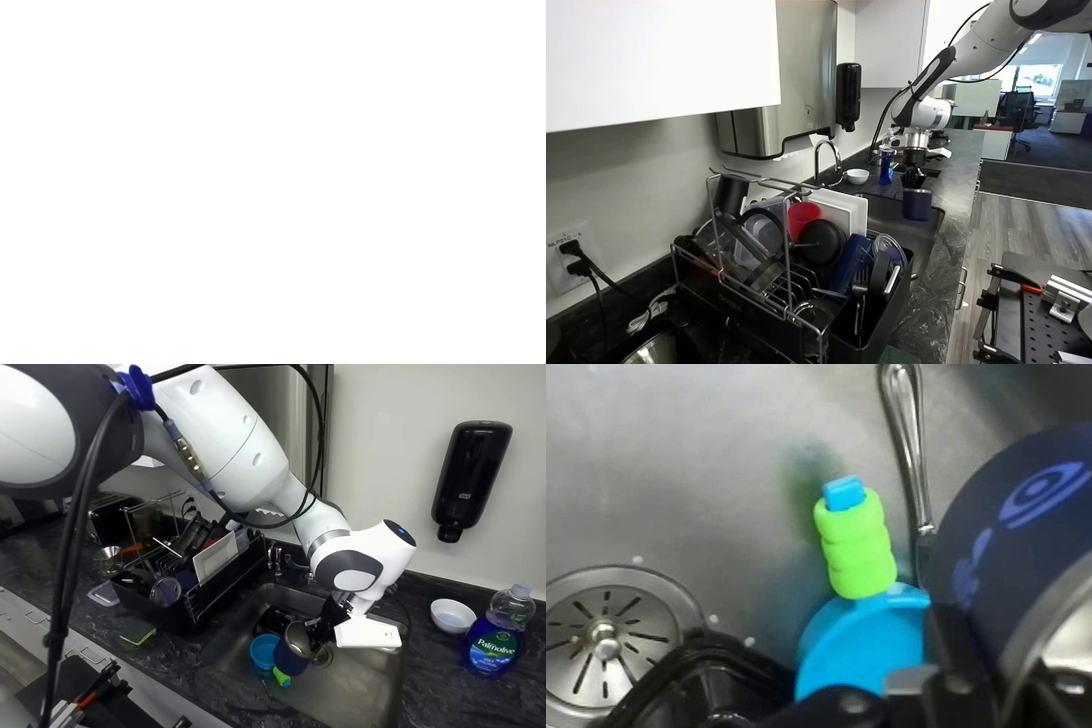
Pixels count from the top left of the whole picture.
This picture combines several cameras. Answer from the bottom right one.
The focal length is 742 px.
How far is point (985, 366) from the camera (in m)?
0.40
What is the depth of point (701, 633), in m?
0.43
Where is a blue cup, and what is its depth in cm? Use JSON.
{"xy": [858, 641], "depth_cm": 44.4}
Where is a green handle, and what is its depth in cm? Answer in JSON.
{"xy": [858, 546], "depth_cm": 37.7}
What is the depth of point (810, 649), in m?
0.42
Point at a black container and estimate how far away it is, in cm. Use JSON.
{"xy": [682, 715], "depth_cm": 41.2}
